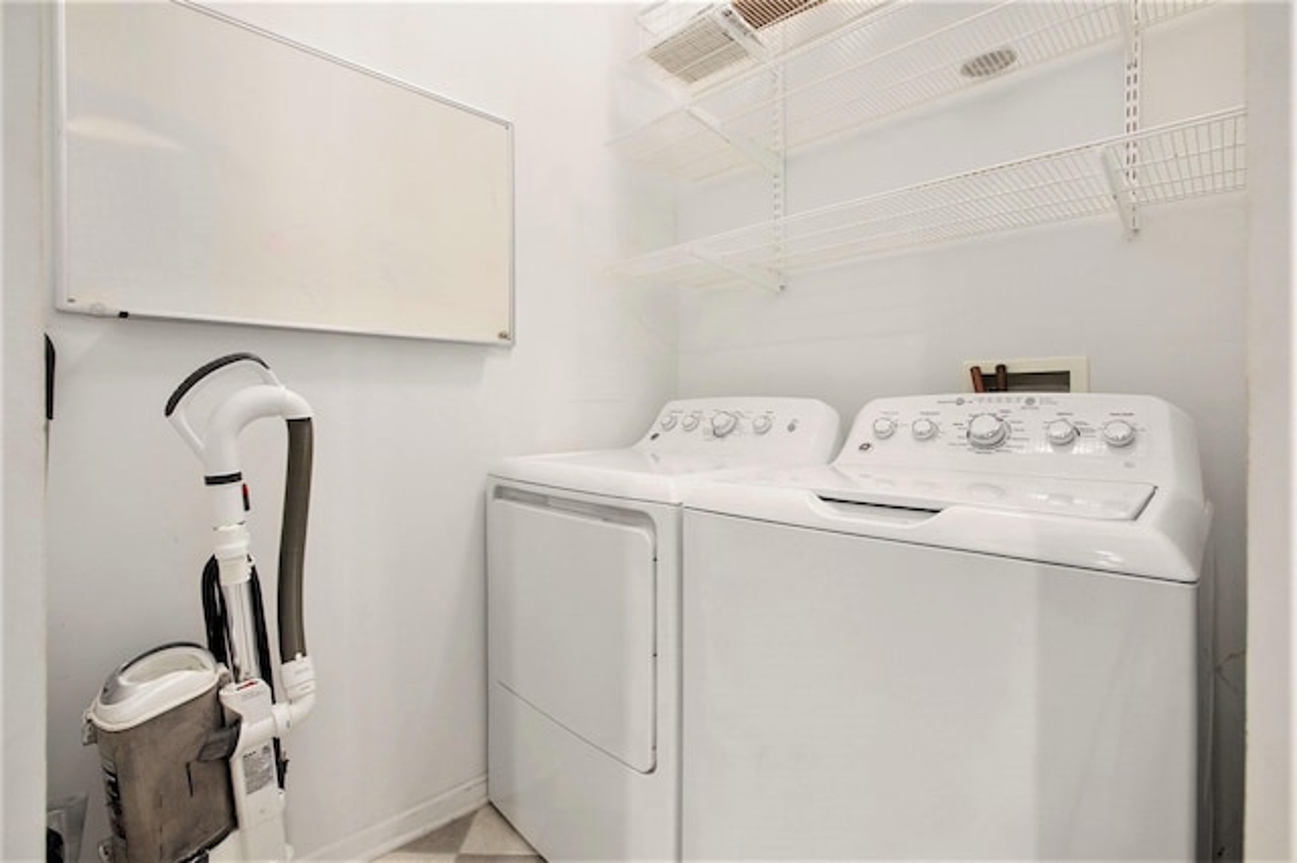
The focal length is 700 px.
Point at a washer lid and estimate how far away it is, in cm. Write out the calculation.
Position in the image: (983, 491)
Opposite edges: (813, 483), (1150, 499)
Size in pixels = sqrt((1150 - 813)^2 + (499 - 483)^2) = 337 px
Physical size: about 52.5 cm
Depth = focal length * physical size / size in pixels = 700 * 52.5 / 337 = 109.1 cm
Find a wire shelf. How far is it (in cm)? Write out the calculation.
Position in the image: (973, 205)
Opposite edges: (621, 272), (1241, 144)
Size in pixels = sqrt((1241 - 621)^2 + (272 - 144)^2) = 633 px
Physical size: about 133.5 cm
Depth = focal length * physical size / size in pixels = 700 * 133.5 / 633 = 147.6 cm
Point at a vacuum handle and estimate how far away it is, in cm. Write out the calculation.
Position in the image: (201, 379)
Opposite edges: (171, 422), (256, 355)
Size in pixels = sqrt((256 - 171)^2 + (422 - 355)^2) = 108 px
Physical size: about 18.3 cm
Depth = focal length * physical size / size in pixels = 700 * 18.3 / 108 = 118.6 cm
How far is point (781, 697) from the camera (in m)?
1.137
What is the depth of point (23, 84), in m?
0.576
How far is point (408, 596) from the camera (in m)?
1.656
